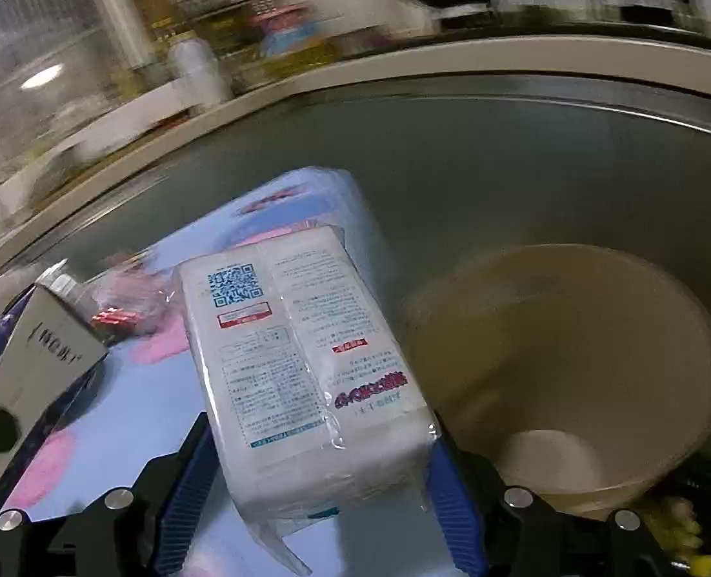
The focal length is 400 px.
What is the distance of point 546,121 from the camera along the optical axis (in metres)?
0.43

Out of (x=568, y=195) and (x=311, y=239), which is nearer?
(x=311, y=239)

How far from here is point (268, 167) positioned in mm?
911

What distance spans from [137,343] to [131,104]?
1.15m

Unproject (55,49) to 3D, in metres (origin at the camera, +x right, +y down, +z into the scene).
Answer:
(-1.126, -0.988, 1.007)

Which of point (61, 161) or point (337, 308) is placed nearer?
point (337, 308)

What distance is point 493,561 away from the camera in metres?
0.06

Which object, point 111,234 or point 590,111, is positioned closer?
point 590,111

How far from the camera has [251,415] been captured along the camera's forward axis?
91 mm

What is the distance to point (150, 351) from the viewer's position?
29.0 centimetres

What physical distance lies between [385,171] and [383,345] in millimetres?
725

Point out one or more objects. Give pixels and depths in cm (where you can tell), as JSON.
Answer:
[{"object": "cream-coloured bin", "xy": [598, 367]}, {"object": "white plastic-wrapped pack", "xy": [301, 367], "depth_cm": 10.0}]

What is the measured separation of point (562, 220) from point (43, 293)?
558mm

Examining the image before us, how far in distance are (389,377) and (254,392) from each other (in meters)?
0.04

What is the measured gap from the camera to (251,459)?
8.4 centimetres

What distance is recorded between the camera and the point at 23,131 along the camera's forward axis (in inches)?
39.76

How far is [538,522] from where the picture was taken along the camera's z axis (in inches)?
2.55

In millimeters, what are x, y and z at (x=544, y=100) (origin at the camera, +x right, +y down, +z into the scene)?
(236, -235, 412)
